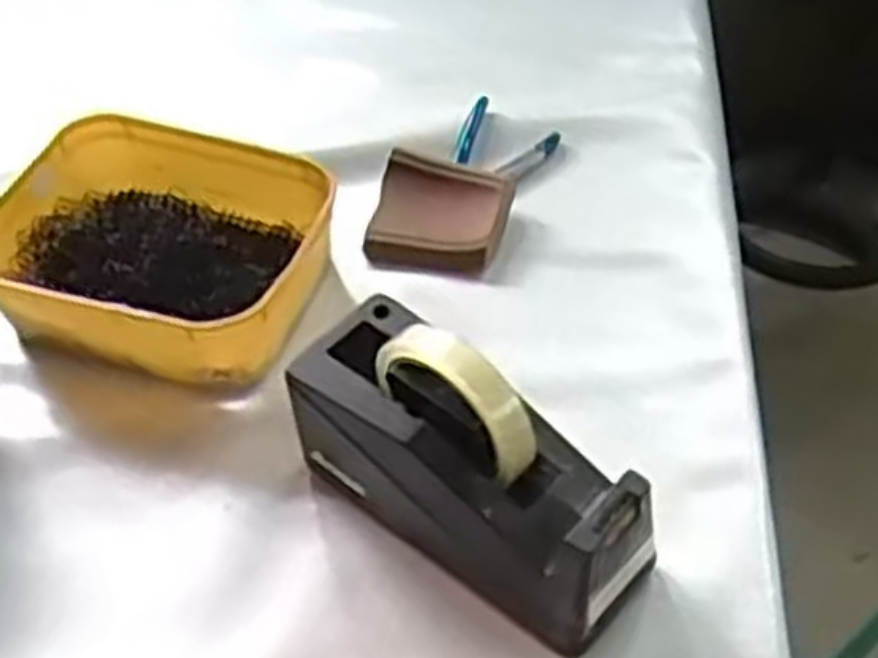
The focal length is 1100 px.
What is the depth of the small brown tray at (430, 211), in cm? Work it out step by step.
Edges: (377, 200), (503, 234)
True span ≈ 9.0 cm
Span in the image = √((503 − 377)² + (234 − 200)²) = 131 px
Depth = focal length × true span ÷ span in the image = 1100 × 9.0 ÷ 131 = 75.6 cm
